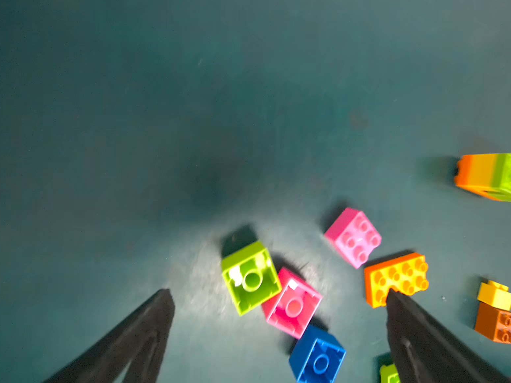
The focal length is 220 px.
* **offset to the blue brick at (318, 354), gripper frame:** 28 millimeters to the right, 93 millimeters down, 28 millimeters forward
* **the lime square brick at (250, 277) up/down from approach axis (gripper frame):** 32 millimeters down
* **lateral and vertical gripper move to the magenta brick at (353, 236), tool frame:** 56 millimeters to the right, 24 millimeters down
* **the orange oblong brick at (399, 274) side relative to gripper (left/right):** right
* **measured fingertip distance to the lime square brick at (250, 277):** 57 millimeters
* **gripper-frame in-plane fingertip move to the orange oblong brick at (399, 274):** 103 millimeters to the right, 67 millimeters down
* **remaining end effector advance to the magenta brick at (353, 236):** 71 millimeters
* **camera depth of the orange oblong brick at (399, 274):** 192 millimeters
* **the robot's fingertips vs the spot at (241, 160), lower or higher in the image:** lower
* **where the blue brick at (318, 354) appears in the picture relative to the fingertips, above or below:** below
